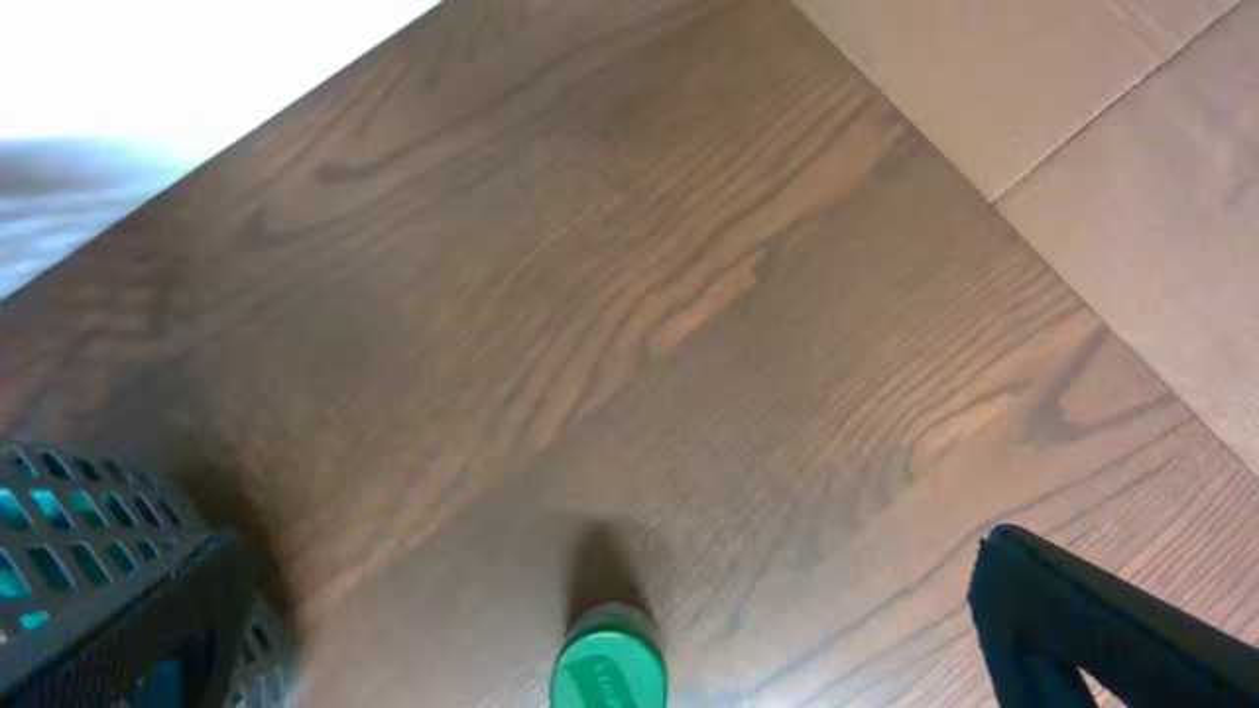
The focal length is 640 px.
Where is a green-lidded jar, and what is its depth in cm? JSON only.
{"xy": [610, 675], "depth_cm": 35.1}
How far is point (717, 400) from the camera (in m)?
0.462
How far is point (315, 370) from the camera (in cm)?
47.7
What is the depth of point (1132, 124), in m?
0.355
